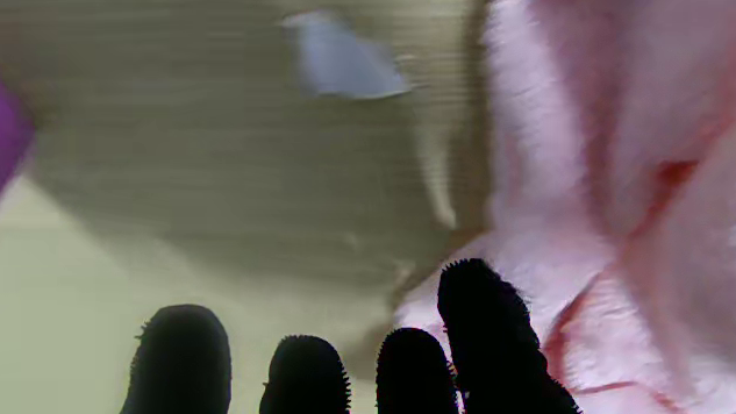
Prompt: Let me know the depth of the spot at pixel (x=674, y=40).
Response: The estimated depth of the spot at pixel (x=674, y=40) from the camera is 3.9 in.

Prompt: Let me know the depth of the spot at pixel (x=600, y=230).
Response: The estimated depth of the spot at pixel (x=600, y=230) from the camera is 5.2 in.

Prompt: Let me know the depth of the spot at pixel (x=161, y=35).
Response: The estimated depth of the spot at pixel (x=161, y=35) from the camera is 5.2 in.

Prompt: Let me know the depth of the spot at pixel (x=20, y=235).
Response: The estimated depth of the spot at pixel (x=20, y=235) from the camera is 8.6 in.

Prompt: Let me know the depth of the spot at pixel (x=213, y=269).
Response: The estimated depth of the spot at pixel (x=213, y=269) from the camera is 8.4 in.

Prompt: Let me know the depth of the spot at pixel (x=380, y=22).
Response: The estimated depth of the spot at pixel (x=380, y=22) from the camera is 4.6 in.

